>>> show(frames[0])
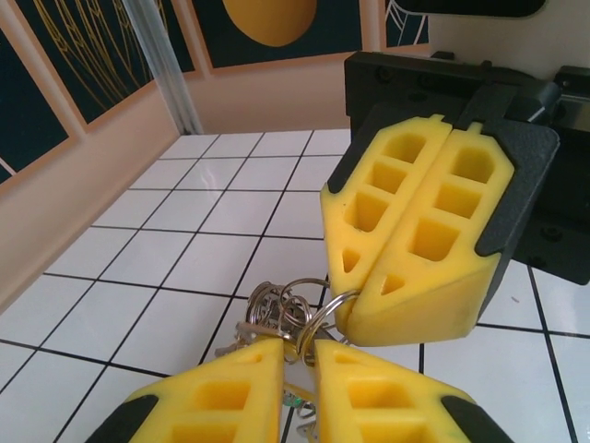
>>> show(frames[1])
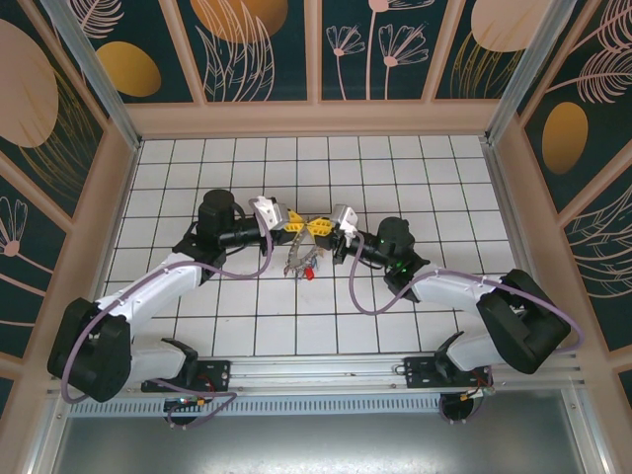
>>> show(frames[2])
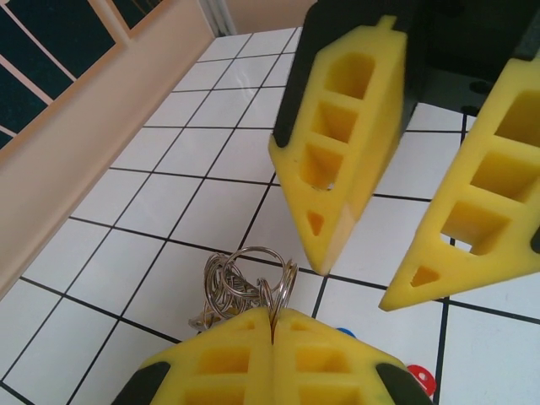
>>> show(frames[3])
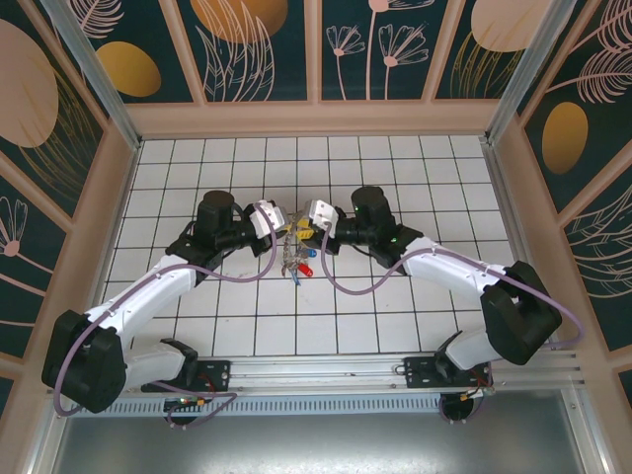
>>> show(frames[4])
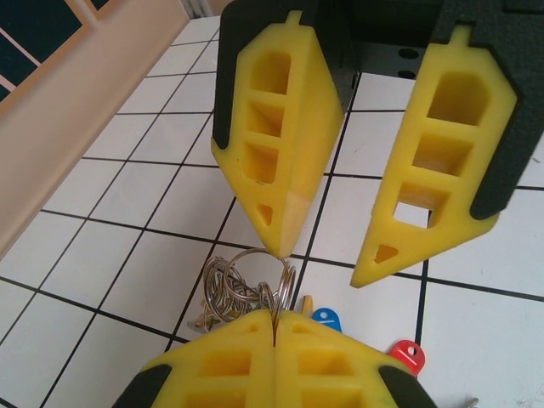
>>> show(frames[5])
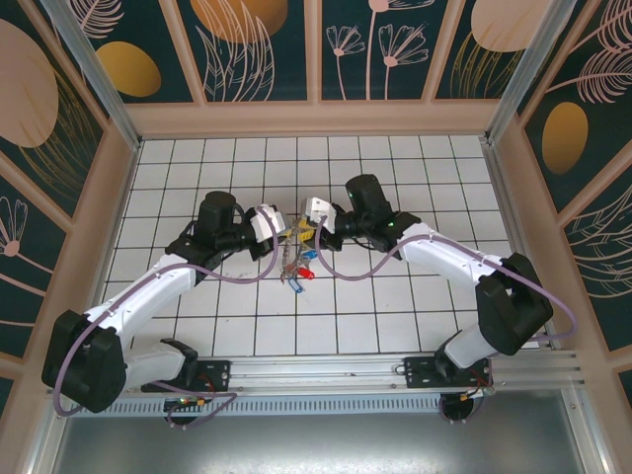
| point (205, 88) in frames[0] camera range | 0.783 meters. |
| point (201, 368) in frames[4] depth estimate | 0.067 meters. |
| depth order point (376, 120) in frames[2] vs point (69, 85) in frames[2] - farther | Point (69, 85) in frames[2]. |
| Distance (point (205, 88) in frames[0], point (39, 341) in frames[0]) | 0.576 meters. |
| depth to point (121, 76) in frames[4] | 0.615 meters. |
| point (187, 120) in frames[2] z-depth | 0.558 meters. |
